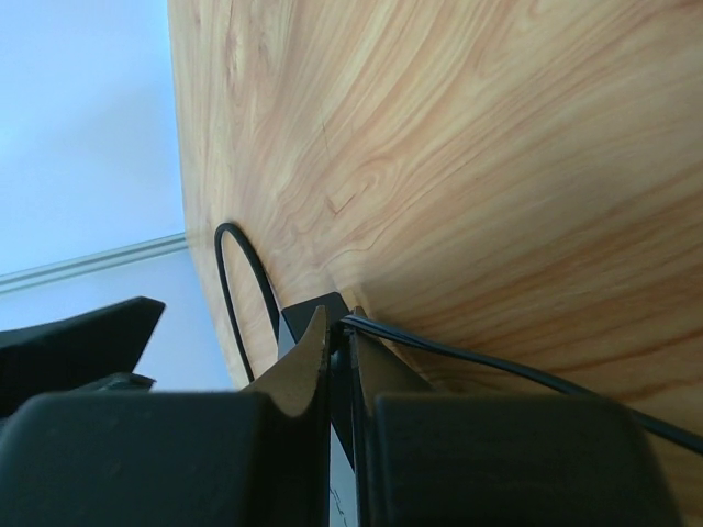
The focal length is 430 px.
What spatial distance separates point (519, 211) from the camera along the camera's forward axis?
79 mm

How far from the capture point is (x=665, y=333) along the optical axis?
2.38 inches

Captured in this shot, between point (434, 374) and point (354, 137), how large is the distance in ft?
0.244

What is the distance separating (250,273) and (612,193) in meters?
0.297

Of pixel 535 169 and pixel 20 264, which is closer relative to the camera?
pixel 535 169

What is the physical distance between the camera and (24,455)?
3.1cm

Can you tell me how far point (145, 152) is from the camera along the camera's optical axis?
0.572 meters

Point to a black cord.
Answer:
[495,363]

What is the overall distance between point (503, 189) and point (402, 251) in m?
0.044

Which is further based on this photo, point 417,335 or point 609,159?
point 417,335

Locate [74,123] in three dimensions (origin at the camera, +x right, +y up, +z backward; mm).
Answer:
(-306, 155, -472)

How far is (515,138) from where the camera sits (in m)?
0.075

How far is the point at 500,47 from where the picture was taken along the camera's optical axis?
0.238 feet

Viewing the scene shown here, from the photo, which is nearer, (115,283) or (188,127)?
(188,127)

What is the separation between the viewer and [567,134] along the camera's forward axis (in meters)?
0.066

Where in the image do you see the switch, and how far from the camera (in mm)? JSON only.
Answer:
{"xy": [294, 321], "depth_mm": 165}

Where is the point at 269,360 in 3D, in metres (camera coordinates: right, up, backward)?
(-0.066, -0.086, -0.368)

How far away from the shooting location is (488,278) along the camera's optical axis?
3.59 inches

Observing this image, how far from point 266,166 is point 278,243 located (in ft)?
0.143
